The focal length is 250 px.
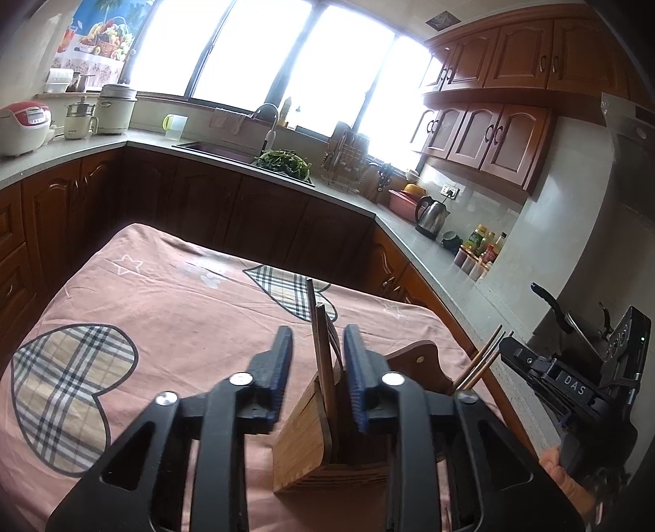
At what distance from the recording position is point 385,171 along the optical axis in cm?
158.6

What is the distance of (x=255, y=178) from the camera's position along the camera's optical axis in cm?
115.7

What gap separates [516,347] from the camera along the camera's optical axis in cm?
16.8

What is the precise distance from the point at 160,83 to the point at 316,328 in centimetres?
232.0

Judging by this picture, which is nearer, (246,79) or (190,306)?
(190,306)

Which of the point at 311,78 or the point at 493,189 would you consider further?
the point at 311,78

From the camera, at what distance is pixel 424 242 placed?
4.065ft

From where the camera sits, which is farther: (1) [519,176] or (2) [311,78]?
(2) [311,78]

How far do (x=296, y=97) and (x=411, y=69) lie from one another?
102.2 centimetres

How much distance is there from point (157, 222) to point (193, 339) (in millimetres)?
1198

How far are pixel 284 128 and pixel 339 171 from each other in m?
0.48

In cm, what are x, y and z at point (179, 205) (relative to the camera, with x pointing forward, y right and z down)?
(117.3, -71.8, -33.3)

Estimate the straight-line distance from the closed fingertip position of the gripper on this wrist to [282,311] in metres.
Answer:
0.31

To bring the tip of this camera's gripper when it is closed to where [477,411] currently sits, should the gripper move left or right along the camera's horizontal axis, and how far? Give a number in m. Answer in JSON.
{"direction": "right", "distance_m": 0.049}

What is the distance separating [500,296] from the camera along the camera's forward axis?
2.587 feet

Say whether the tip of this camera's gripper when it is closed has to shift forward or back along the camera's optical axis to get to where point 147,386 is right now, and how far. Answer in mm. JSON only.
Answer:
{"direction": "forward", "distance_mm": 83}

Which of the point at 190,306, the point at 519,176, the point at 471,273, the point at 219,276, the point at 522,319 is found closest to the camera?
the point at 190,306

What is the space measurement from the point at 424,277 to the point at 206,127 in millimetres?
1629

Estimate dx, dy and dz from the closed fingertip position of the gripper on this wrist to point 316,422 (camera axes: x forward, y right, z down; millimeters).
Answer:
(12, 1, 66)

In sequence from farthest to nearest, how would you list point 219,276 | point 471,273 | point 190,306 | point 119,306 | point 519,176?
point 471,273
point 519,176
point 219,276
point 190,306
point 119,306

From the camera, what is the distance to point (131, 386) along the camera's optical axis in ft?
0.66

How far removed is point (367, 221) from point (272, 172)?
561 mm

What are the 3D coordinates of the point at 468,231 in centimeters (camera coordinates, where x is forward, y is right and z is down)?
(129.2, 91.3, -22.3)

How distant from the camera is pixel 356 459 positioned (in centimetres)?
13.9

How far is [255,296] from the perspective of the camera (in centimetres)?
43.8

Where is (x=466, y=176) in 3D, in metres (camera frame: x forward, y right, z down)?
(1.325, 0.962, -0.582)

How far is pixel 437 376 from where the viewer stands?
0.611 ft
